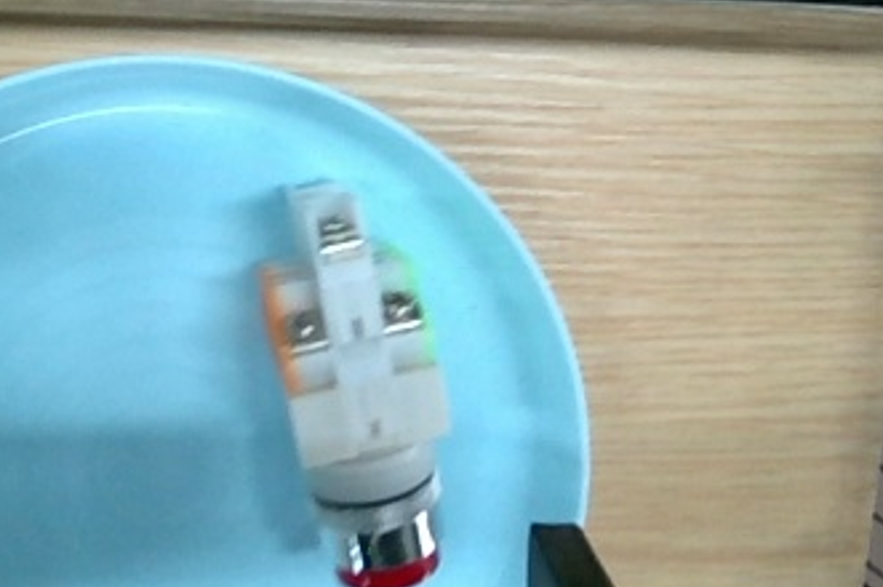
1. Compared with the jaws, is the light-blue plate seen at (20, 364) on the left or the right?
Left.
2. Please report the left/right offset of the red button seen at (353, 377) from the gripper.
Right by 0.022 metres.
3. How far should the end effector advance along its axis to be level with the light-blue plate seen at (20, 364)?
0.065 metres.
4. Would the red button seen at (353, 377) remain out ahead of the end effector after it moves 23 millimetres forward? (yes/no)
Yes.
